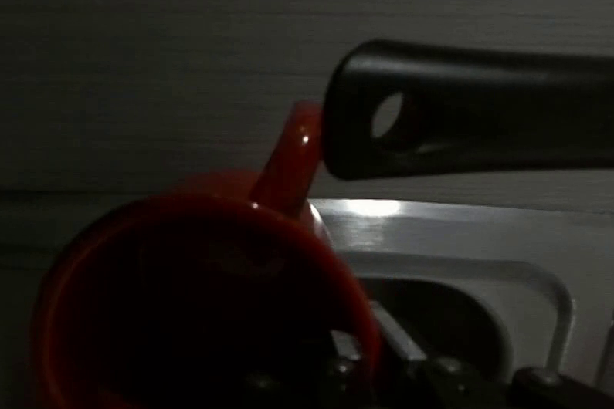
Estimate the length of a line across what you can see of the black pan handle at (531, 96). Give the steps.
True size ~ 2.5 cm
Edges: (531, 53), (531, 170)
Apparent size = 170 - 53 = 117 px
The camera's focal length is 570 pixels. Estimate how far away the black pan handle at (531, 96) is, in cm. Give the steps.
Distance = focal length * true size / apparent size = 570 * 2.5 / 117 = 12.2 cm
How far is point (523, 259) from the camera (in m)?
0.227
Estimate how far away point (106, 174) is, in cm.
21.9
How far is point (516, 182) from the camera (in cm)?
21.7
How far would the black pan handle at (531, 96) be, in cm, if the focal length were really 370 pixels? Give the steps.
Distance = focal length * true size / apparent size = 370 * 2.5 / 117 = 7.9 cm
